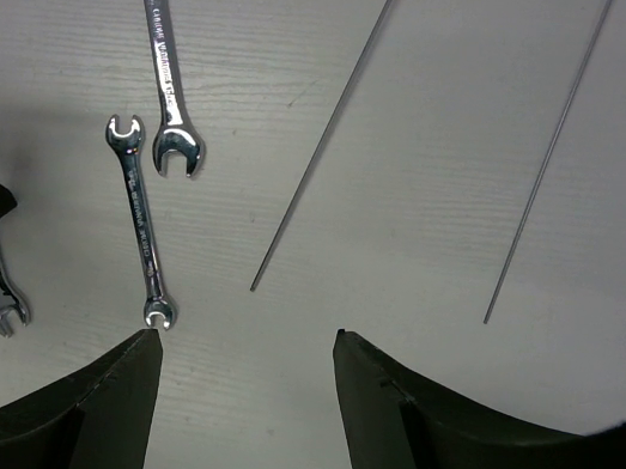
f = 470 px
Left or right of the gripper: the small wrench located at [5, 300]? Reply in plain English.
Left, judging by the image.

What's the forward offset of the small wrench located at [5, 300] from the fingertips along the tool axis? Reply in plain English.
The small wrench located at [5, 300] is 11.0cm ahead.

